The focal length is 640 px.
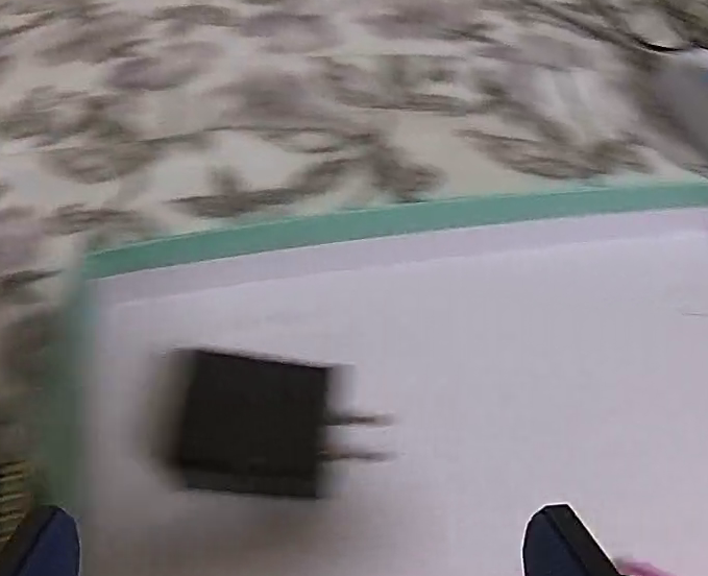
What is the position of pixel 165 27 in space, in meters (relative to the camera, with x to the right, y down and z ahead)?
(-0.117, -0.169, 0.374)

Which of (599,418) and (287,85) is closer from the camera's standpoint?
(599,418)

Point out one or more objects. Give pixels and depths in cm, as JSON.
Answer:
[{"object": "black plug-in charger block", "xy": [257, 422], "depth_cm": 18.6}]

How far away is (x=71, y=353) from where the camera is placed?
0.20 meters

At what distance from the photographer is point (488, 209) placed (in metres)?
0.24

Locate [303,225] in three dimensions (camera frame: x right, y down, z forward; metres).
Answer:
(-0.018, -0.023, 0.234)

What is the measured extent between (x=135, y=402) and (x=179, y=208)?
0.10 metres

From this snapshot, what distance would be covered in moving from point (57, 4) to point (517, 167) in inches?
14.00

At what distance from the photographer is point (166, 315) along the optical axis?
241 mm

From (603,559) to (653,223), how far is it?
8.11 inches

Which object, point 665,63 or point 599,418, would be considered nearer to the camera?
point 599,418

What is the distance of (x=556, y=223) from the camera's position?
250 mm

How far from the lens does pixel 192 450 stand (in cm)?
17.8

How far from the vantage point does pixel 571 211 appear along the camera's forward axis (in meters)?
0.25

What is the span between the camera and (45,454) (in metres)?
0.21

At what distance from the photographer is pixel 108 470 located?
0.20 metres

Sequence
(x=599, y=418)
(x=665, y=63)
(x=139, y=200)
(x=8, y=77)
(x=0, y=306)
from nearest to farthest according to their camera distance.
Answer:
(x=599, y=418) → (x=0, y=306) → (x=139, y=200) → (x=665, y=63) → (x=8, y=77)

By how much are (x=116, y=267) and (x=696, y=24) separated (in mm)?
419
